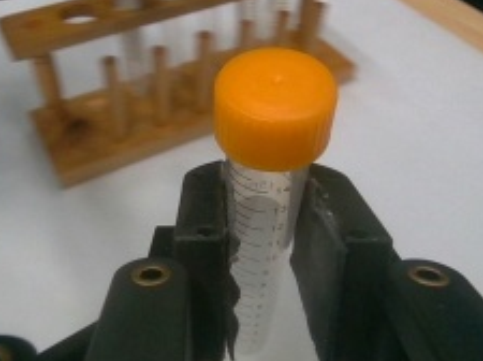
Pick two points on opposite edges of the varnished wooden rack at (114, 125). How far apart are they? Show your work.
True size ~ 19.6 cm
Edge pixels: (43, 98), (322, 5)
Apparent size = sqrt((322 - 43)**2 + (98 - 5)**2) = 294 px
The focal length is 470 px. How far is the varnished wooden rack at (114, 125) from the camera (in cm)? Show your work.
Depth = focal length * true size / apparent size = 470 * 19.6 / 294 = 31.3 cm
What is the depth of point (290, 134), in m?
0.060
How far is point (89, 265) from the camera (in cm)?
25.6
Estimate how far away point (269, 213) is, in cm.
7.9
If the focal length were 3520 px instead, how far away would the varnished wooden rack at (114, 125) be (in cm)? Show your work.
Depth = focal length * true size / apparent size = 3520 * 19.6 / 294 = 234.7 cm
